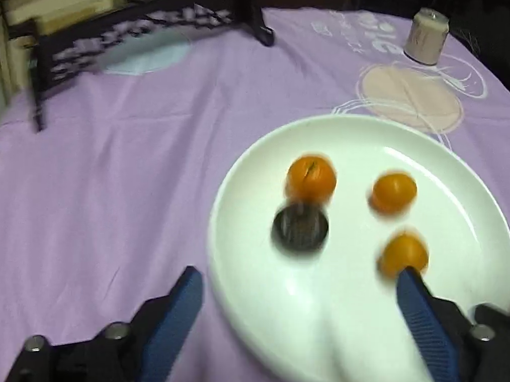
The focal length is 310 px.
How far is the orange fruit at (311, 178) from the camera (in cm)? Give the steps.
Physical span ~ 3.9 cm
Opposite edges: (288, 174), (336, 183)
Span in the image = sqrt((336 - 288)**2 + (183 - 174)**2) = 49 px
Depth = focal length * physical span / span in the image = 310 * 3.9 / 49 = 24.7 cm
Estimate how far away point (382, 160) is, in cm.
29.8
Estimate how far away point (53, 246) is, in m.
0.209
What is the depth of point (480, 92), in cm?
43.5
